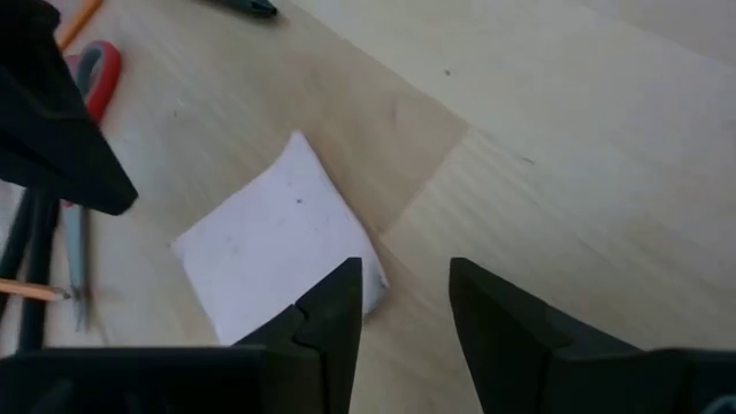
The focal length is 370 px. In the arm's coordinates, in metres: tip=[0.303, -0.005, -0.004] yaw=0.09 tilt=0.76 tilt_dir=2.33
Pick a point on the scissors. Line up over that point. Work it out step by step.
Scissors: at (93, 64)
Going straight down, the gripper lands at: (414, 273)
Error right in the picture ≈ -0.221 m
Error up in the picture ≈ 0.138 m
Picture right, in the arm's axes = (cos(yaw), sin(yaw)) = (cos(0.09), sin(0.09)) = (0.996, 0.090)
Picture up, in the arm's axes = (-sin(yaw), cos(yaw)) = (-0.090, 0.996)
Move = error right × picture right + error up × picture up = -0.221 × (0.996, 0.090) + 0.138 × (-0.090, 0.996) = (-0.233, 0.118) m
Target = tip + move = (0.303, -0.005) + (-0.233, 0.118) = (0.070, 0.113) m
Distance to move = √((-0.233)² + 0.118²) = 0.261 m
Already lined up (within 0.02 m)? 0.261 ≥ 0.02, so no
